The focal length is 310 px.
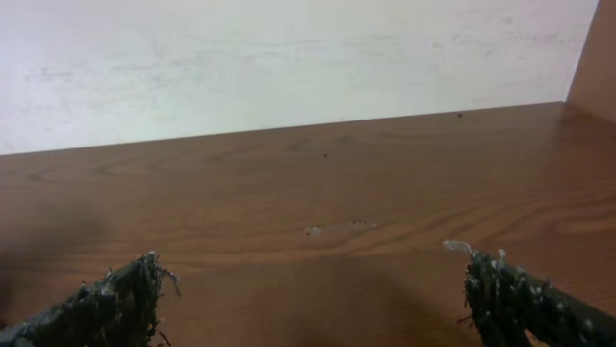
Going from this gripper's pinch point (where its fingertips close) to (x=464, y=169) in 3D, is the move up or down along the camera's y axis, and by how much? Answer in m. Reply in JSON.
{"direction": "up", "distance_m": 0.039}

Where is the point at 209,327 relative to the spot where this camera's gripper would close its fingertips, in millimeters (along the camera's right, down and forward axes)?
(-81, 97, 169)

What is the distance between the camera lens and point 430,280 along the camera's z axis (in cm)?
28.5

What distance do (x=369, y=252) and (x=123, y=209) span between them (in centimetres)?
32.7

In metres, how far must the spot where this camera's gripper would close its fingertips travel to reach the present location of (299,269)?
0.222

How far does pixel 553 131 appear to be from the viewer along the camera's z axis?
51.3cm

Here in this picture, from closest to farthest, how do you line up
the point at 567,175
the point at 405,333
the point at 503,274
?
the point at 503,274, the point at 405,333, the point at 567,175

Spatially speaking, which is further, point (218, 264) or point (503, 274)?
point (218, 264)

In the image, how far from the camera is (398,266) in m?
0.302

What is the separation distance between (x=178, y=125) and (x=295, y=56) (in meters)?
0.255

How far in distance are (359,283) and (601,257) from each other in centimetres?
23.0

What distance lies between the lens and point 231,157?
518 millimetres

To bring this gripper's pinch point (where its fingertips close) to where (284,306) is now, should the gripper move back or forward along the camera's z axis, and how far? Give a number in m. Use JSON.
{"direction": "forward", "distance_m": 0.180}

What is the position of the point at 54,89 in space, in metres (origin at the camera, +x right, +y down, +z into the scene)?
(-0.445, -0.147, 0.548)

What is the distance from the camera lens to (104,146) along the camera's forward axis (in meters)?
0.601

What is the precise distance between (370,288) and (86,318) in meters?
0.253

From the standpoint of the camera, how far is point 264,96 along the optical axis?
565mm

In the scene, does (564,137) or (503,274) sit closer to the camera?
(503,274)

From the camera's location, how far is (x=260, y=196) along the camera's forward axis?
420 mm

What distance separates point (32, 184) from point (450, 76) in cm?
73.0

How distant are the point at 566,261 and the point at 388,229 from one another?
0.540ft

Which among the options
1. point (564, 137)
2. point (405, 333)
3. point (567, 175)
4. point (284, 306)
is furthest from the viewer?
point (564, 137)

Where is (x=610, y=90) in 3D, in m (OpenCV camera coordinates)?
(0.520, -0.139, 0.527)

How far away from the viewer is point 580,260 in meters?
0.291

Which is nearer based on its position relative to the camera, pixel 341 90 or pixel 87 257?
pixel 87 257

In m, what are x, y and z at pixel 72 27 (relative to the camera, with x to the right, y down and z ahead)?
(-0.376, -0.234, 0.500)

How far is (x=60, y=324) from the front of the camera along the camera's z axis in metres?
0.060
